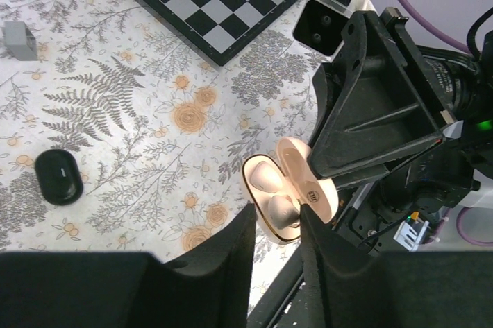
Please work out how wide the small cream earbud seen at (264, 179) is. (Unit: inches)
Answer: 0.7 inches.
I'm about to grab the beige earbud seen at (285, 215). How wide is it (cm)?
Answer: 1.4 centimeters.
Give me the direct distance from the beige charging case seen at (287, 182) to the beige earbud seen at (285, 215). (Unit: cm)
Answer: 2.0 centimeters.
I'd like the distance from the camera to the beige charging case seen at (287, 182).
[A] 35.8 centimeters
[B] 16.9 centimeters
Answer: [B]
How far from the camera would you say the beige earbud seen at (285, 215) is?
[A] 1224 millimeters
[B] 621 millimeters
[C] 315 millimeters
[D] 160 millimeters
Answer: [D]
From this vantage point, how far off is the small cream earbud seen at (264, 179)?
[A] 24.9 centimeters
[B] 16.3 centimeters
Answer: [B]
